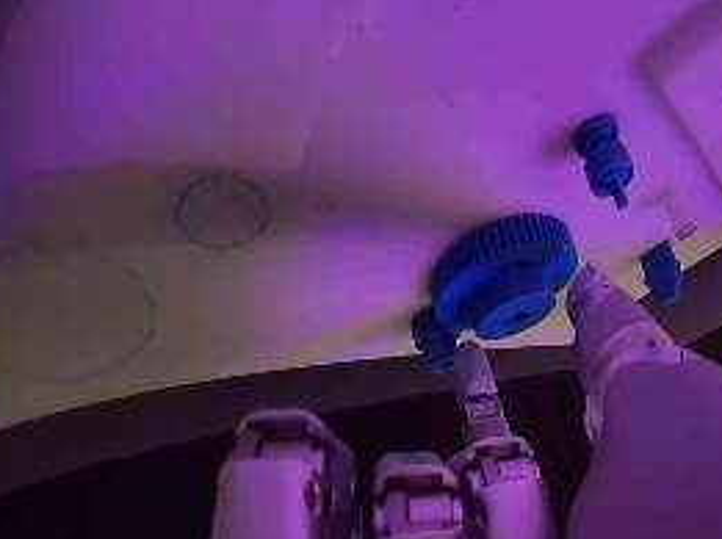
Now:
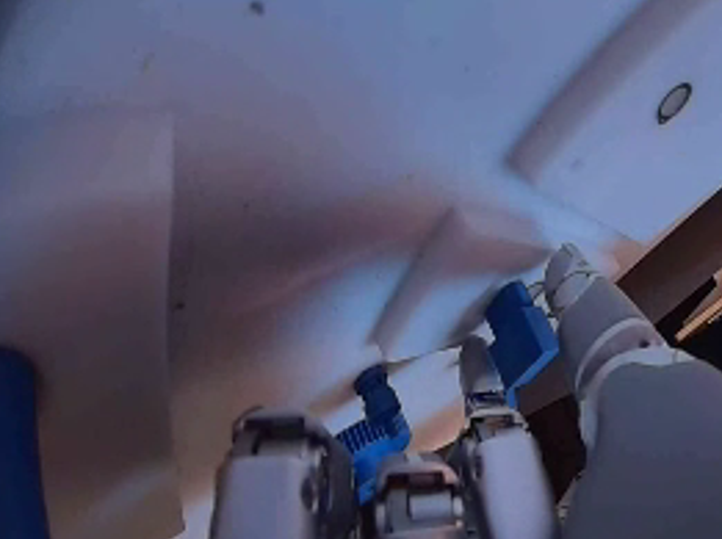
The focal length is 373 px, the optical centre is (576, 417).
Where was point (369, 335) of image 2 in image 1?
[645, 48]
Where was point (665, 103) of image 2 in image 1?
out of view
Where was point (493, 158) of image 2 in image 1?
out of view
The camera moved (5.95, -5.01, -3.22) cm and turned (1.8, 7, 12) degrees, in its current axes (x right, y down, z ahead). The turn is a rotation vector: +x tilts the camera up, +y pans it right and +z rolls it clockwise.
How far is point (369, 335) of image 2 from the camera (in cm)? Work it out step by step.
In image 1: (645, 48)
Lens distortion: too large to triangulate
Depth by eye ≈ 10.9 cm
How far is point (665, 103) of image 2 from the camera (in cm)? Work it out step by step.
In image 1: out of view, so can't triangulate
Depth by eye ≈ 8.6 cm
